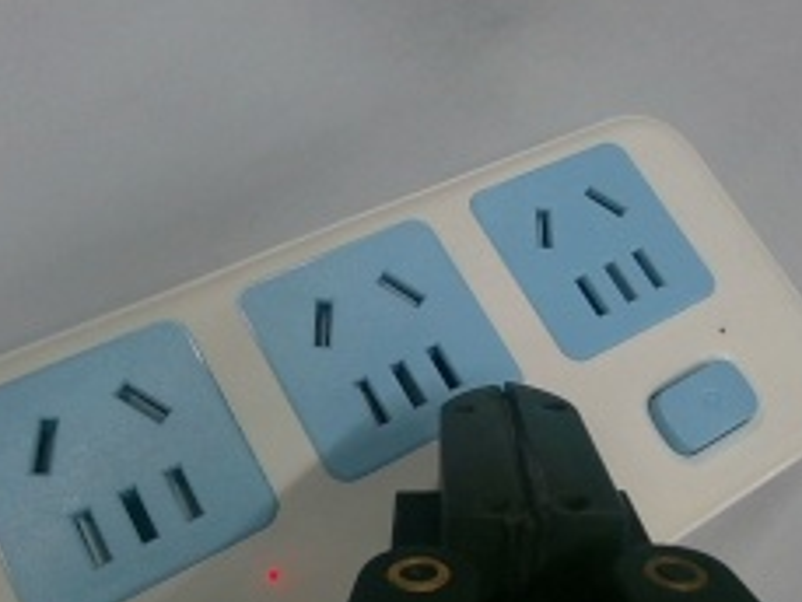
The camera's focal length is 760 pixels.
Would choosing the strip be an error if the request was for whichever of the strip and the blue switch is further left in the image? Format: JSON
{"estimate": "no"}
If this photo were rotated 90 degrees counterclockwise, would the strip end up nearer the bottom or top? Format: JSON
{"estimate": "bottom"}
